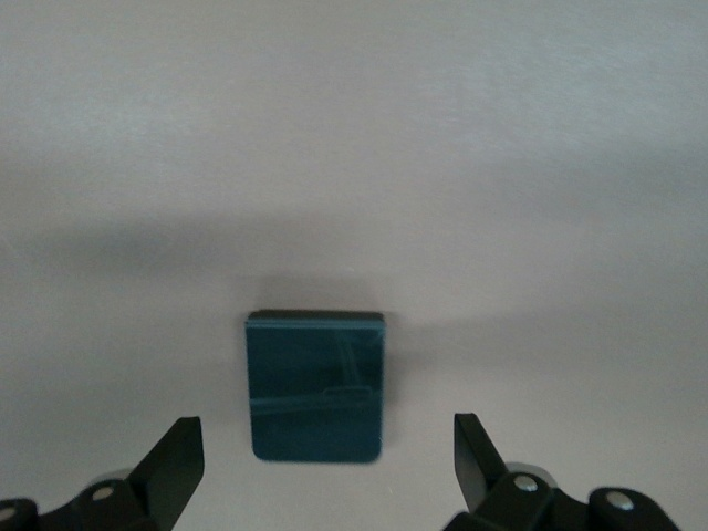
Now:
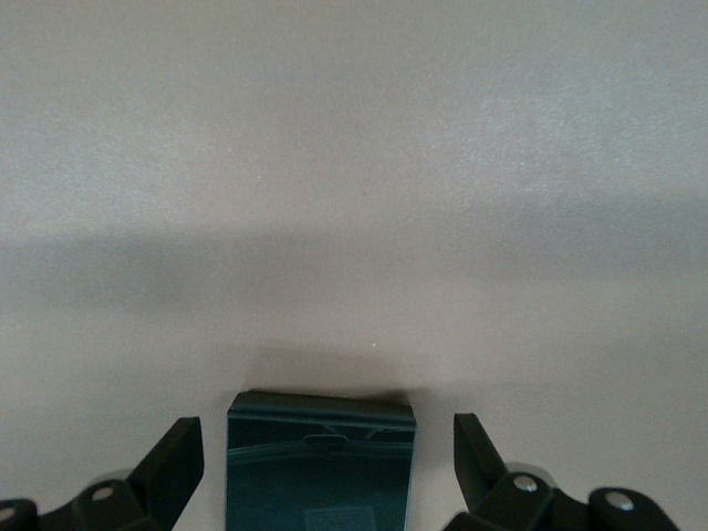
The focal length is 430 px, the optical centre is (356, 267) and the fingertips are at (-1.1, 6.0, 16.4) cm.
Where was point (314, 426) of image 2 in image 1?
[311, 331]
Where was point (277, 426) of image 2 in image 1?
[282, 332]
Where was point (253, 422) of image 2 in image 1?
[266, 329]
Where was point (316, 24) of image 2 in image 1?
[296, 23]
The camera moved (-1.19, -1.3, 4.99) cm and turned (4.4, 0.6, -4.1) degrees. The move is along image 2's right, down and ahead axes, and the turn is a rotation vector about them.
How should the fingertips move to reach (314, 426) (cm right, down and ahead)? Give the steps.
Same point in image 1: (311, 331)
Lens distortion: small
Corrected for the turn = (311, 331) rotated by (-4.4, -0.6, 4.1) degrees = (300, 362)
Shift in y = 362 - 426 = -64 px
Pixels from centre = 362 - 267 = 95 px
Depth = (focal length * move down - pixels from centre * move ahead) / shift = (430 * (-1.3) - 95 * 4.99) / (-64) = (-559 - 474.05) / (-64) = -1033.05 / (-64) = 16.1 cm
Right of the camera = (x - centre x) * depth / focal length = (314 - 356) * 16.1 / 430 = -1.6 cm
Down from the camera = (y - centre y) * depth / focal length = (426 - 267) * 16.1 / 430 = 6.0 cm
Offset = (right, down, depth) - fingertips = (-1.6, 6.0, 16.1) - (-1.1, 6.0, 16.4) = (-0.5, 0.0, -0.3) cm
If I closed now, would that point be between the fingertips? yes
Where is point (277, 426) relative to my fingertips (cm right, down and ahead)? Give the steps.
Same point in image 1: (282, 332)
Lens distortion: small
Corrected for the turn = (282, 332) rotated by (-4.4, -0.6, 4.1) degrees = (271, 361)
Shift in y = 361 - 426 = -65 px
Pixels from centre = 361 - 267 = 94 px
Depth = (focal length * move down - pixels from centre * move ahead) / shift = (430 * (-1.3) - 94 * 4.99) / (-65) = (-559 - 469.06) / (-65) = -1028.06 / (-65) = 15.8 cm
Right of the camera = (x - centre x) * depth / focal length = (277 - 356) * 15.8 / 430 = -2.9 cm
Down from the camera = (y - centre y) * depth / focal length = (426 - 267) * 15.8 / 430 = 5.8 cm
Offset = (right, down, depth) - fingertips = (-2.9, 5.8, 15.8) - (-1.1, 6.0, 16.4) = (-1.8, -0.2, -0.6) cm
If I closed now, would that point be between the fingertips? yes
